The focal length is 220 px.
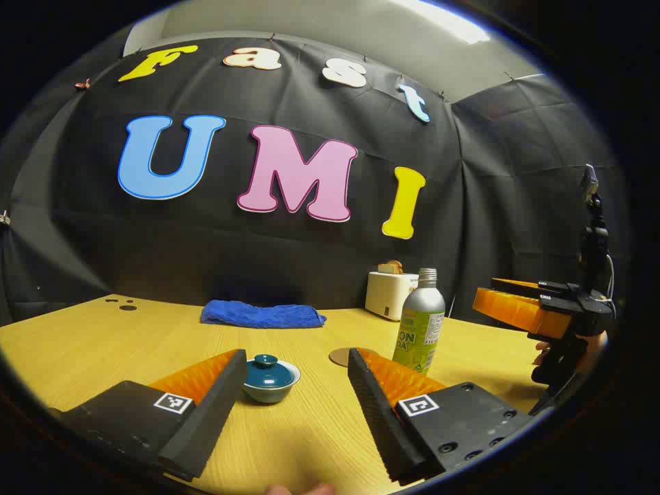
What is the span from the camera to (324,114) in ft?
2.135

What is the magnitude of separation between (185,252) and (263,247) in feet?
0.795

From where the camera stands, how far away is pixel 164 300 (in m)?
0.535

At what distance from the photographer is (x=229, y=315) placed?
0.489m

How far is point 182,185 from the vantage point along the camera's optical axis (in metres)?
0.502

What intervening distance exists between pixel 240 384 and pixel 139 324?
44.4cm

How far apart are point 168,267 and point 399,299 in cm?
72.9

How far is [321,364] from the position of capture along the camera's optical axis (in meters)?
0.331

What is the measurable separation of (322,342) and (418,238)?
58.8cm

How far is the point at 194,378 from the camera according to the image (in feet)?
0.264

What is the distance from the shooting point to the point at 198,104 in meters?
0.482

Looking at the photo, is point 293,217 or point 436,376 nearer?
point 436,376

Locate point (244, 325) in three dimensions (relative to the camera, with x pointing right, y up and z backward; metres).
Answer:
(-0.207, -0.220, -0.480)

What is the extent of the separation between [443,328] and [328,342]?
385 millimetres

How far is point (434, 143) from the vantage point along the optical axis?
80.7 cm

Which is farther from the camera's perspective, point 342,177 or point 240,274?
point 342,177

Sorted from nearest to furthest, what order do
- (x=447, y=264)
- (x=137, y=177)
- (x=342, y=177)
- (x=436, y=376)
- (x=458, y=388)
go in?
(x=458, y=388) < (x=436, y=376) < (x=137, y=177) < (x=342, y=177) < (x=447, y=264)

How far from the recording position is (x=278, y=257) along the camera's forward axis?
656mm

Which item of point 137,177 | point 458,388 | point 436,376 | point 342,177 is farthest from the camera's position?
point 342,177

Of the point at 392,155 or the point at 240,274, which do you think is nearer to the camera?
the point at 240,274

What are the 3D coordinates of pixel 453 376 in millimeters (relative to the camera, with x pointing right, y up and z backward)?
(223, -243, -270)

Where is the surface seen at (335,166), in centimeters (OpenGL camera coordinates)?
(2.6, 30.4, -68.0)

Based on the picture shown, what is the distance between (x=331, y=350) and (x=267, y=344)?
13.3 centimetres
